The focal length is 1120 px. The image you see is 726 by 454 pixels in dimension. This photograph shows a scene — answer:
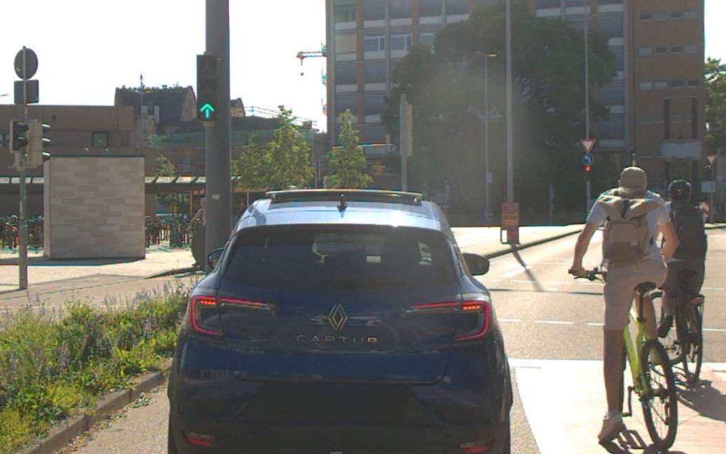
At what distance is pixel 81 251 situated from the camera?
31.7 meters

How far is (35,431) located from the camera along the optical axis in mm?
6798

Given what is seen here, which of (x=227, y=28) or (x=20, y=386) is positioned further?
(x=227, y=28)

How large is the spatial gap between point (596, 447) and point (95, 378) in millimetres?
3735

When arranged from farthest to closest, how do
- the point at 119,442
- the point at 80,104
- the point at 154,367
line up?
1. the point at 80,104
2. the point at 154,367
3. the point at 119,442

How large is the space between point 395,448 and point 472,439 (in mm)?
369

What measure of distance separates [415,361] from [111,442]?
276 centimetres

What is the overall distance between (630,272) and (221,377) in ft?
10.7

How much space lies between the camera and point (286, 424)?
534 cm

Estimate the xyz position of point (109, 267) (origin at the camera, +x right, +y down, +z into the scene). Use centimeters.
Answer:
(-607, 93, 2663)

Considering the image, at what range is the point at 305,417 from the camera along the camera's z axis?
5348 millimetres

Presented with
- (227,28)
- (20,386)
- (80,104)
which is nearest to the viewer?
(20,386)

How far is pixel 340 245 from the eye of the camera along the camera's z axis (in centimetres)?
554

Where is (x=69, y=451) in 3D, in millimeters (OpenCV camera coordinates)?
(-1808, 1318, 6838)

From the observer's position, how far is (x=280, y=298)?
5.40 meters

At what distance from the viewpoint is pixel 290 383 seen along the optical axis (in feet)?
17.4

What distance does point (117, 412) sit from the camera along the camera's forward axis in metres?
7.96

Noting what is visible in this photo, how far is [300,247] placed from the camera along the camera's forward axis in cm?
561

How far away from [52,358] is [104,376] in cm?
93

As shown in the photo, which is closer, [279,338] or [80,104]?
[279,338]

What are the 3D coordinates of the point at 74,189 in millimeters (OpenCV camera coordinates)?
(-8243, -1008, 31594)

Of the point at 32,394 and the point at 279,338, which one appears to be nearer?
the point at 279,338

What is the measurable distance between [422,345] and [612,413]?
2640mm
